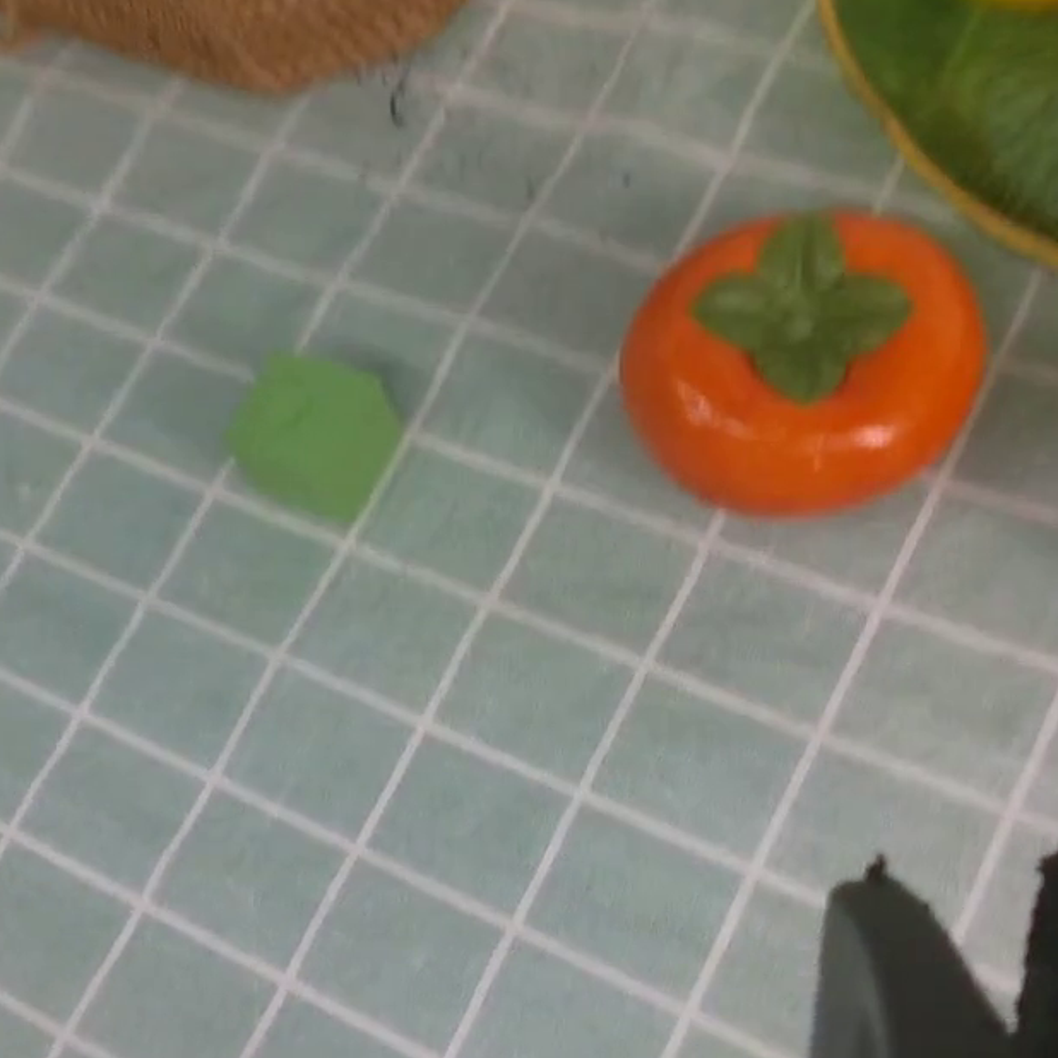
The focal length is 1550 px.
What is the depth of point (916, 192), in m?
0.454
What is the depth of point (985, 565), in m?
0.406
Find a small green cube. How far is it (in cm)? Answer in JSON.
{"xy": [312, 437], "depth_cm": 43.6}
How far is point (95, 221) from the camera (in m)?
0.528
